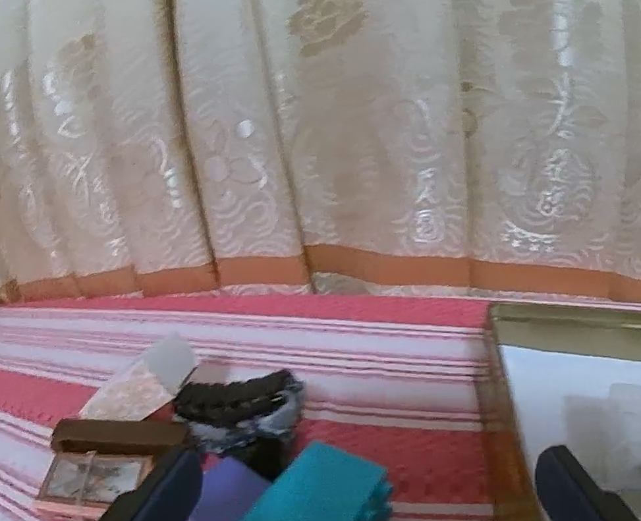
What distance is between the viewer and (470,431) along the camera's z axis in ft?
0.676

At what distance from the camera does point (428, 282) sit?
369mm

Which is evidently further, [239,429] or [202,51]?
[202,51]

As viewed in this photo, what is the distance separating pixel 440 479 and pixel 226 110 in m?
0.308

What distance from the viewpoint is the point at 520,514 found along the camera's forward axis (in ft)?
0.366

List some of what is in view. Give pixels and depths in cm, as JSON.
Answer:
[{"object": "purple block", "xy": [228, 496], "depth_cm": 15.5}, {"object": "cream curtain", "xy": [379, 115], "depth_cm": 32.0}, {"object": "brown bar", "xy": [116, 435], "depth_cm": 18.4}, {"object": "small framed box", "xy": [92, 475], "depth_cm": 16.5}, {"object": "gold metal tray", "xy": [630, 324], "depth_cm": 22.7}, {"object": "pale card", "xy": [141, 384], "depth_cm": 19.1}]

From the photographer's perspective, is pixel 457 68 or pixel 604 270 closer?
pixel 457 68

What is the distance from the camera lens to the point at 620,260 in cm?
33.4

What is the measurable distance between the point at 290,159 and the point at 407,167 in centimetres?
11.3

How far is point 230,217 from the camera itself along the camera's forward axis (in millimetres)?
362

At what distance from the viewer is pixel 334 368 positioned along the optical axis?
0.906 ft

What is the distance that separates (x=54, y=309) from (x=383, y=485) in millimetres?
444

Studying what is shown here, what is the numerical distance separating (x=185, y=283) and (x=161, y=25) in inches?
10.17

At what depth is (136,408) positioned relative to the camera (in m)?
0.194

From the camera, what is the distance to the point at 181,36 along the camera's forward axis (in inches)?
11.48

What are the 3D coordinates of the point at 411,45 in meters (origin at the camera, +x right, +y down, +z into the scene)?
(0.065, -0.174, 0.283)

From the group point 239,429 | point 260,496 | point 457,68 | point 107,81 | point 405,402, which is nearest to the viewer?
point 260,496

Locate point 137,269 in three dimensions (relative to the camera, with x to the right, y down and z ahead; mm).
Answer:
(-200, 2, 408)
